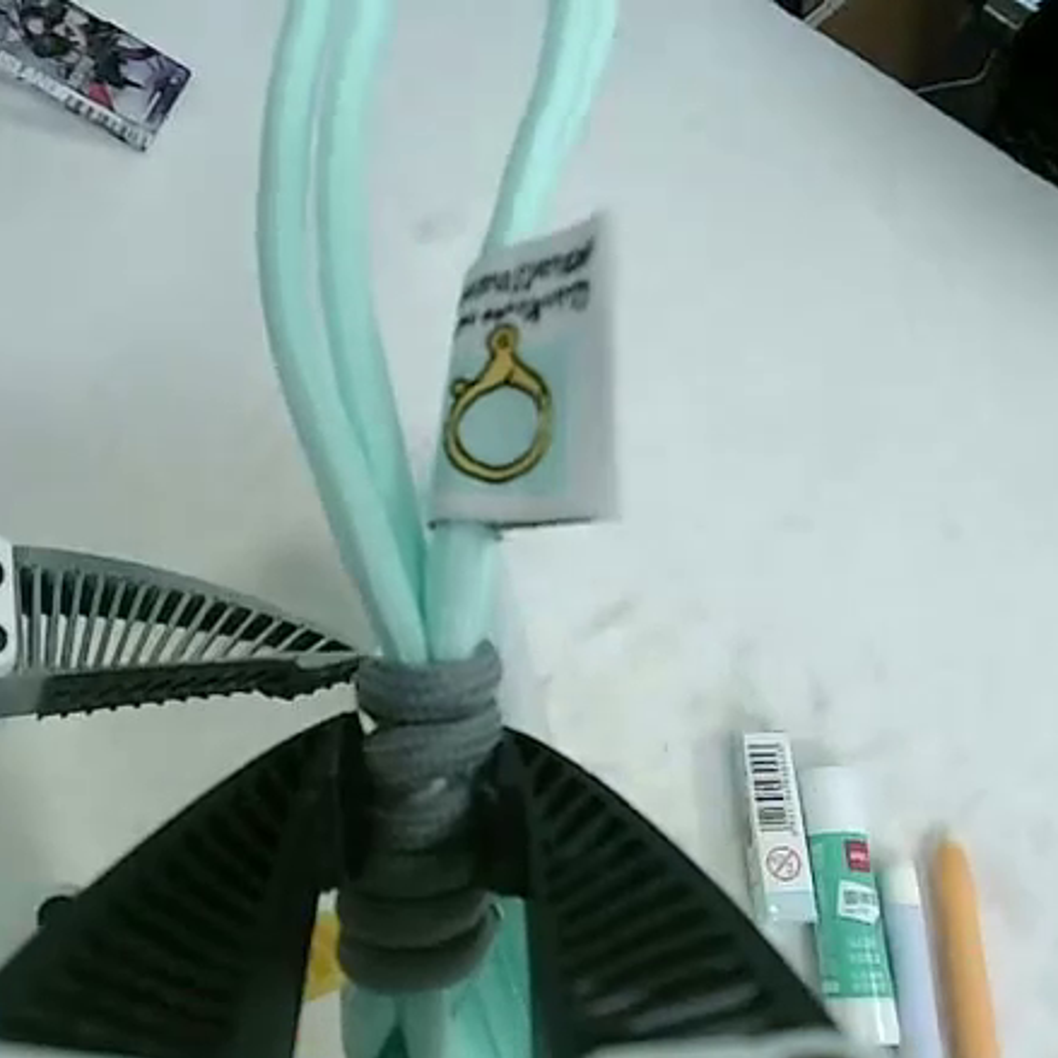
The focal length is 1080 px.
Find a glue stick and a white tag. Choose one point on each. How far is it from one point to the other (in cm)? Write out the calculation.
Glue stick: pixel (842, 904), depth: about 31.5 cm
White tag: pixel (521, 389), depth: about 12.1 cm
Offset in the image plane: about 15.5 cm
Depth offset = 31.5 - 12.1 = 19.4 cm
Total distance = sqrt(offset in the image plane^2 + depth offset^2) = sqrt(15.5^2 + 19.4^2) = 24.8 cm
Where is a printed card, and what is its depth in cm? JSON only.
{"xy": [66, 61], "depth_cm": 42.3}
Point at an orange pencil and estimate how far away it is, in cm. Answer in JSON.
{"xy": [967, 989], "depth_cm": 31.7}
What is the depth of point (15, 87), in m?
0.439
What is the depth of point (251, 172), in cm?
42.4
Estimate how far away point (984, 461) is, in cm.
38.0
